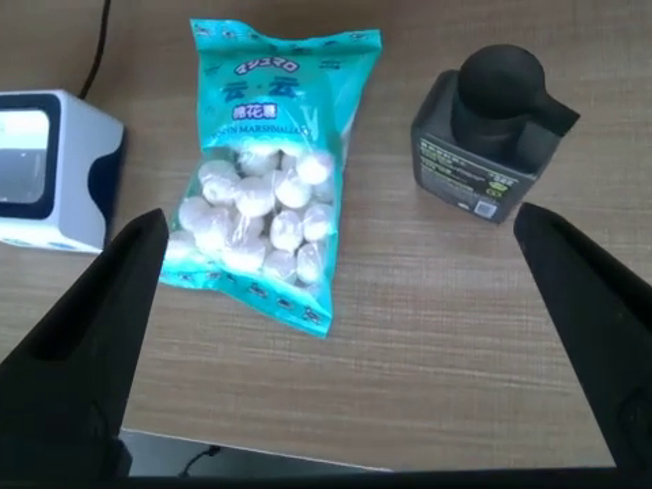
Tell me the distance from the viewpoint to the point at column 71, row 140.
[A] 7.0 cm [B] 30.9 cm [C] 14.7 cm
B
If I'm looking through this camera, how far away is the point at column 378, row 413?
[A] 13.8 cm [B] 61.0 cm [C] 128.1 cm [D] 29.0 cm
D
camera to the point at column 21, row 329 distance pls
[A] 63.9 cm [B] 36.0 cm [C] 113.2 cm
B
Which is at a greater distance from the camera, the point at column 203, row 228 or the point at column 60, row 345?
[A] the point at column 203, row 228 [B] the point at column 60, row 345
A
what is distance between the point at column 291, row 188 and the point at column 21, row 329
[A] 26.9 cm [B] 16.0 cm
A
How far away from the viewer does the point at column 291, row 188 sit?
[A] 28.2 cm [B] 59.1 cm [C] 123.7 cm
A
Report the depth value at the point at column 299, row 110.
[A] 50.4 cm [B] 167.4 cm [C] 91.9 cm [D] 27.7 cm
D
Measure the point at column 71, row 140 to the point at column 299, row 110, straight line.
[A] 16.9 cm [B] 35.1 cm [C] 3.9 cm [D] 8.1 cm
A
